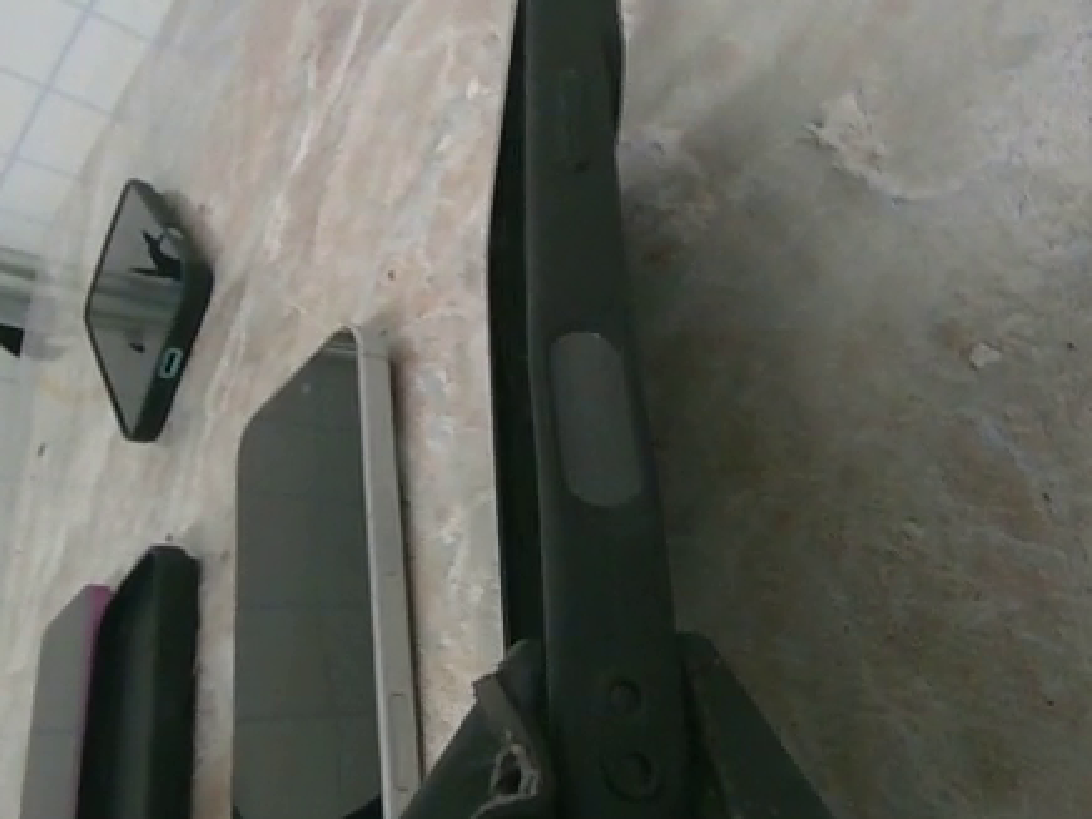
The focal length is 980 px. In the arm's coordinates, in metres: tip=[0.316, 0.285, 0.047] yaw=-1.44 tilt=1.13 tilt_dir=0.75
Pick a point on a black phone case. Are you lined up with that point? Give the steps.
Black phone case: pixel (156, 762)
Where the gripper would land if lowered vertically: (863, 700)
Offset right in the picture: about -0.220 m
Offset up in the picture: about -0.013 m
Picture right, in the arm's axes = (cos(yaw), sin(yaw)) = (cos(-1.44), sin(-1.44)) = (0.130, -0.991)
Picture up, in the arm's axes = (-sin(yaw), cos(yaw)) = (0.991, 0.130)
Move = offset right * picture right + offset up * picture up = -0.220 * (0.130, -0.991) + (-0.013) * (0.991, 0.130) = (-0.041, 0.216) m
Goal = tip + move = (0.316, 0.285) + (-0.041, 0.216) = (0.275, 0.501) m
Distance to move = sqrt((-0.041)^2 + 0.216^2) = 0.220 m
Lined up (within 0.02 m)? 0.220 >= 0.02, so no
